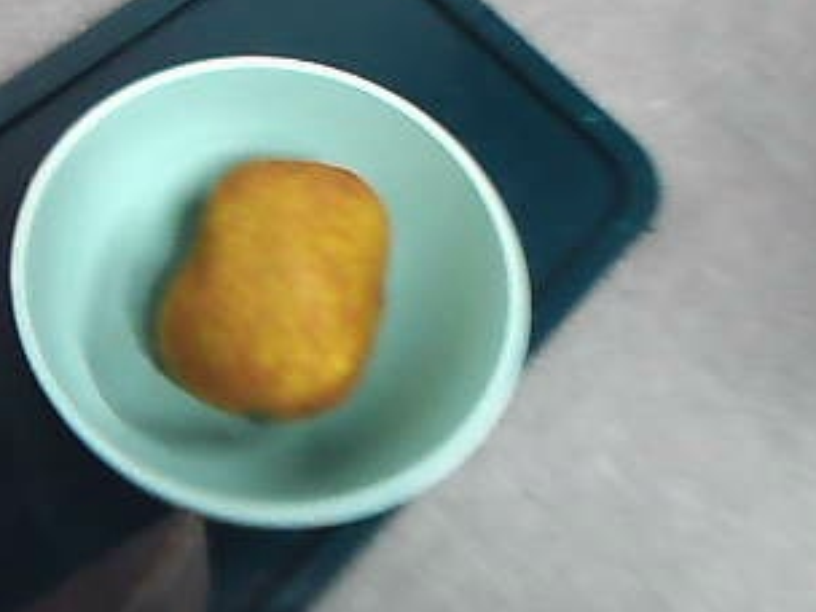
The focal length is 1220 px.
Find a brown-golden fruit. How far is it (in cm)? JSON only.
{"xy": [275, 291], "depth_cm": 30.4}
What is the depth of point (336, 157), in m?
0.344
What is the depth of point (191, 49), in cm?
38.0
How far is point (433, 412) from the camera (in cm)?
31.1
